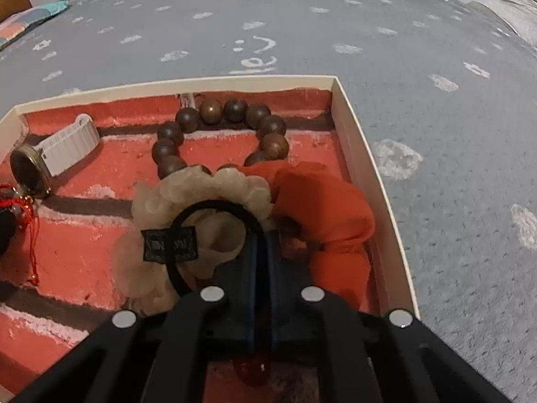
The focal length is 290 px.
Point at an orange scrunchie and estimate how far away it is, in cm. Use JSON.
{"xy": [332, 217], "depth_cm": 11.0}
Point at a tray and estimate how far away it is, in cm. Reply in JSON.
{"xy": [355, 147], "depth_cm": 16.5}
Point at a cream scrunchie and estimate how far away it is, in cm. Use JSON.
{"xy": [184, 203], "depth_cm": 11.3}
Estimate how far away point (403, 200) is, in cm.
16.2
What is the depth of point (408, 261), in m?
0.132
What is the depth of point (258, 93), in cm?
21.8
